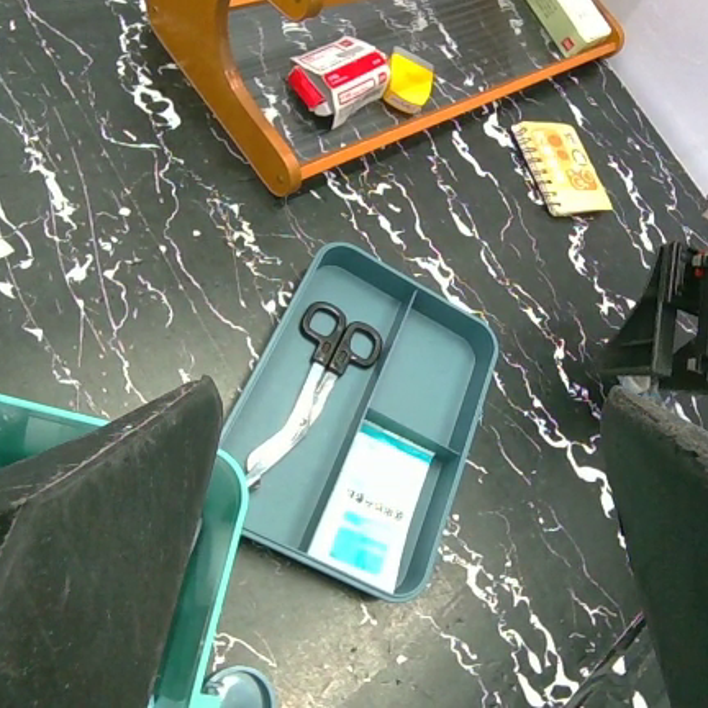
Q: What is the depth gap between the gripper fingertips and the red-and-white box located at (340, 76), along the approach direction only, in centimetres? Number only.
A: 40.5
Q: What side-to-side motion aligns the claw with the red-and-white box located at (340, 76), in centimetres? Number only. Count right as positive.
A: -6.2
